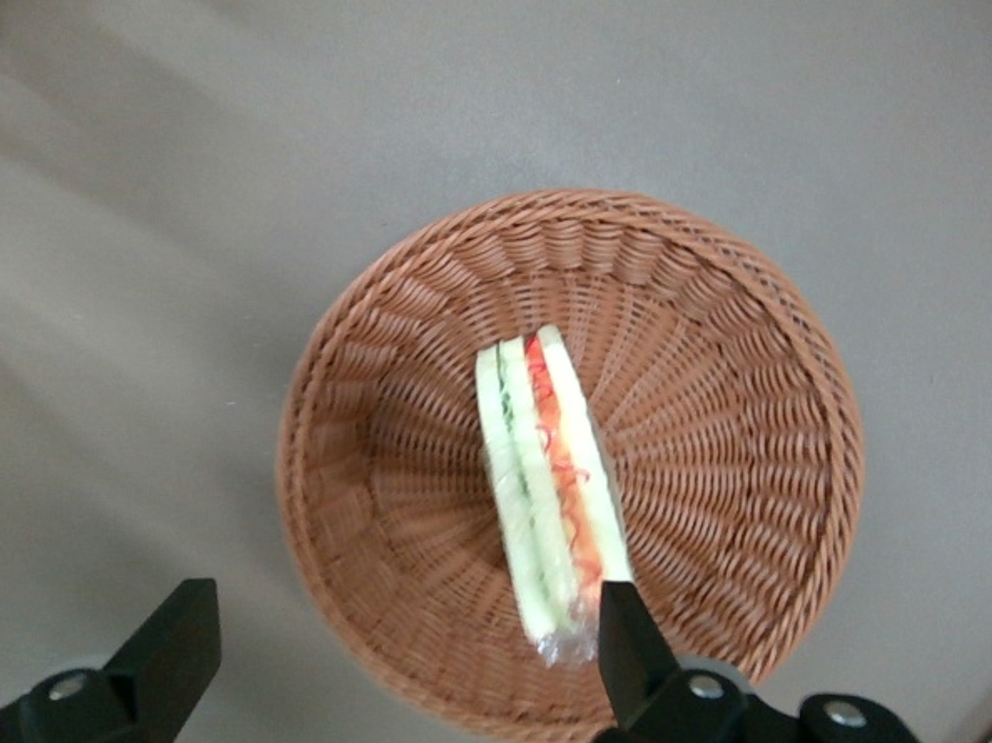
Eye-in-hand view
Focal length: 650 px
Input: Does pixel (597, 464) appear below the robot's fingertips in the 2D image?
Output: No
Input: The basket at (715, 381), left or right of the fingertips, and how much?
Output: 0.152 m to the right
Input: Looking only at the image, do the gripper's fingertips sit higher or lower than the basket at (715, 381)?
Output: Lower
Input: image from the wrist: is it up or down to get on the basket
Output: Up
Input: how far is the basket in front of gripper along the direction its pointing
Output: 0.196 m
